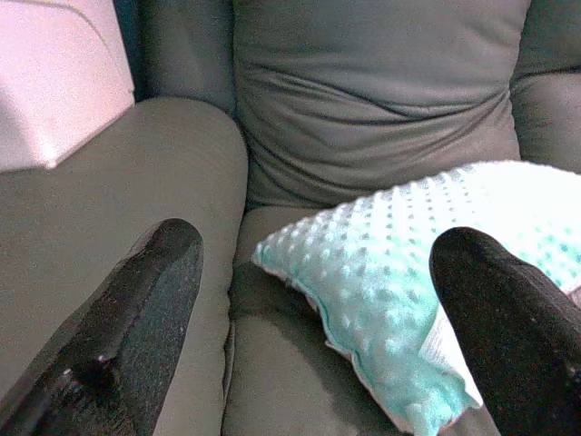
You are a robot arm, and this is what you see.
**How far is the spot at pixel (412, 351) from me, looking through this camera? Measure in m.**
around 0.254 m

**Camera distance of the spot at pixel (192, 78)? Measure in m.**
around 0.637 m

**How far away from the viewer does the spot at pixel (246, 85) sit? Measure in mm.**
around 620 mm

